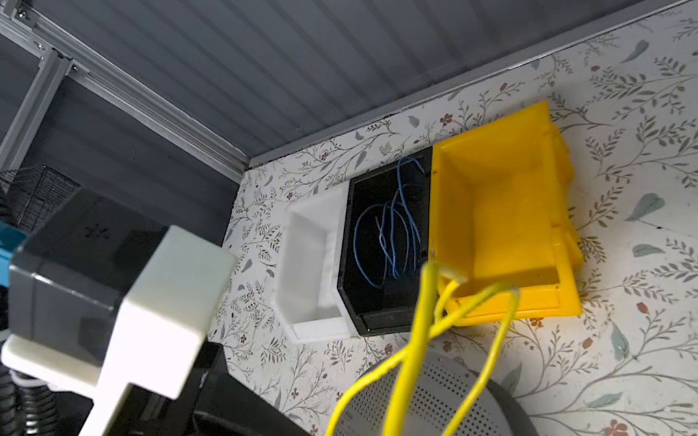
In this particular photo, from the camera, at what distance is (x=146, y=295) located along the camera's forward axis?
101 mm

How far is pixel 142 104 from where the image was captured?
84.4cm

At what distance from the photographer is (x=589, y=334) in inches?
14.97

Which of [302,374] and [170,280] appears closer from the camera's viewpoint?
[170,280]

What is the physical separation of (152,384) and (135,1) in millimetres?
699

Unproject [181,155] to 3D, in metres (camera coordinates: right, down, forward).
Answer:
(-0.348, -0.117, 0.910)

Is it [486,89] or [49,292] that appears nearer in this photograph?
[49,292]

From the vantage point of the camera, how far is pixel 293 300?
0.593 metres

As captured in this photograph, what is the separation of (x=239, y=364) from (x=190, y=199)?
0.367 m

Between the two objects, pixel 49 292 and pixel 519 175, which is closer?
pixel 49 292

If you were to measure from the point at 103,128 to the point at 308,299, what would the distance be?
504 millimetres

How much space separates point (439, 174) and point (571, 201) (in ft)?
0.435

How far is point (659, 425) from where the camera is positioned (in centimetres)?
32.2

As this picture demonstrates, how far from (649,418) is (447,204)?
0.243 metres

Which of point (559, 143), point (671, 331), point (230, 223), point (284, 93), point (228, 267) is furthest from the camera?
point (230, 223)

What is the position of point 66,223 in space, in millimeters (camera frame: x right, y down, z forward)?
(-68, 2, 104)

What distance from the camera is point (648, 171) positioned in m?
0.407

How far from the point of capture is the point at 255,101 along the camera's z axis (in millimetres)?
815

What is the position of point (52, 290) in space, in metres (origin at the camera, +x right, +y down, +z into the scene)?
(-0.067, 0.016, 0.096)

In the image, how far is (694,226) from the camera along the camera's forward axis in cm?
36.5

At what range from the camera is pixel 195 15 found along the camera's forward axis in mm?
660

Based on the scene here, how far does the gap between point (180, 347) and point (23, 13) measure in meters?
0.837

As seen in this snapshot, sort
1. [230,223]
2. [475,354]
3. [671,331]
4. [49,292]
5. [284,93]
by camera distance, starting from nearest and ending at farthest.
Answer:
[49,292] < [671,331] < [475,354] < [284,93] < [230,223]
